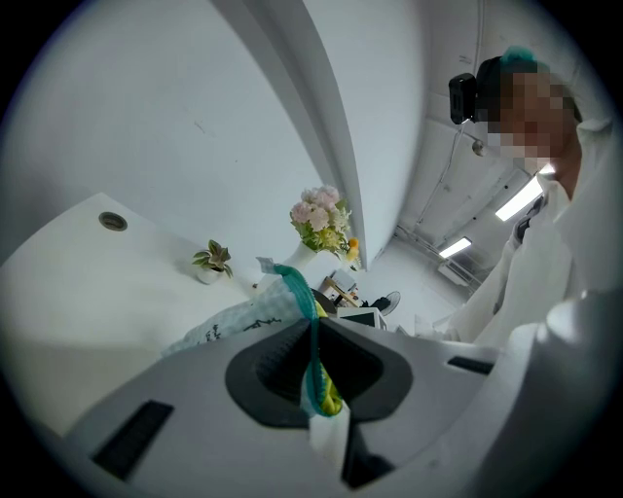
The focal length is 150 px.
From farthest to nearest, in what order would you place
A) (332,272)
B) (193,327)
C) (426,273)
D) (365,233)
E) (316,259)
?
(426,273), (332,272), (365,233), (316,259), (193,327)

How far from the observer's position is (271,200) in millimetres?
666

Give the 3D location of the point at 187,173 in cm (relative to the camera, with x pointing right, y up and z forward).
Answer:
(-39.6, 23.8, 34.9)

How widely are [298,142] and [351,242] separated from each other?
51.3 cm

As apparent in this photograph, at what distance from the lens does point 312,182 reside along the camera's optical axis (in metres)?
0.789

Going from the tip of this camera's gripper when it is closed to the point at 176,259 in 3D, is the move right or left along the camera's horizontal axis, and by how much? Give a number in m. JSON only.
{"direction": "left", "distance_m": 0.312}

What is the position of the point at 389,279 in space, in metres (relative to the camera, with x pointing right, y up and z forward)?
(2.505, -1.010, 4.408)

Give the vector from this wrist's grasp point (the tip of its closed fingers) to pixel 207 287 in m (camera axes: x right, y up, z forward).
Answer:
(-0.235, -0.031, 0.163)

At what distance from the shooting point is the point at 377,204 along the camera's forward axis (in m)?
1.412

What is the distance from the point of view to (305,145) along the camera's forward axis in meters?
0.601

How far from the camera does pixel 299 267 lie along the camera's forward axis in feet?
1.275

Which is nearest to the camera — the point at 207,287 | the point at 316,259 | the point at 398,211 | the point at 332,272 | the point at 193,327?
the point at 193,327

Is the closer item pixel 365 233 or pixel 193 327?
pixel 193 327

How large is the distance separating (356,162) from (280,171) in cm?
41.4

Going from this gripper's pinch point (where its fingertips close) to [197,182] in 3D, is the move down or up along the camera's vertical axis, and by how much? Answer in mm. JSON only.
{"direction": "up", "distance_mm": 275}

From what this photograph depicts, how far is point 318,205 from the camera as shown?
0.290m

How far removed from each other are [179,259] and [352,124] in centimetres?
78.3

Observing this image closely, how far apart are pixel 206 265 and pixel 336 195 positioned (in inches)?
12.62

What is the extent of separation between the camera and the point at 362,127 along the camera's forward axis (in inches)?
22.42

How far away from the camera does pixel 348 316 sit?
19.3 centimetres

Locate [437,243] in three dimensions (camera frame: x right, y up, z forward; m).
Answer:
(3.519, 0.143, 3.417)

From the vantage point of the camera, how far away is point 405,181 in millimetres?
1878

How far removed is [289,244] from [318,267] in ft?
2.589

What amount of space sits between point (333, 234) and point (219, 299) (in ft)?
1.003

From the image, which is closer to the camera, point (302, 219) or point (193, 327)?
point (193, 327)

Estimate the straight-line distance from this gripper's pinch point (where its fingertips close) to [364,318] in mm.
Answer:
97
